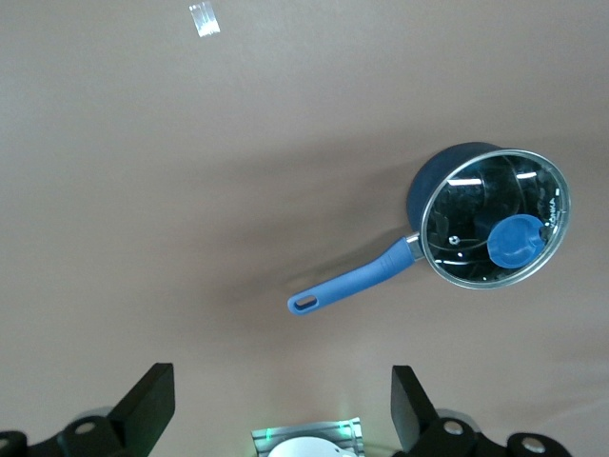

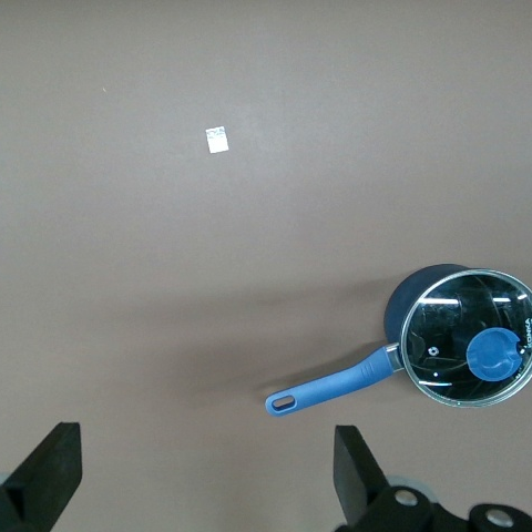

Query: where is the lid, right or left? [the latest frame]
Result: right
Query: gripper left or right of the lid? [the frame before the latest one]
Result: left
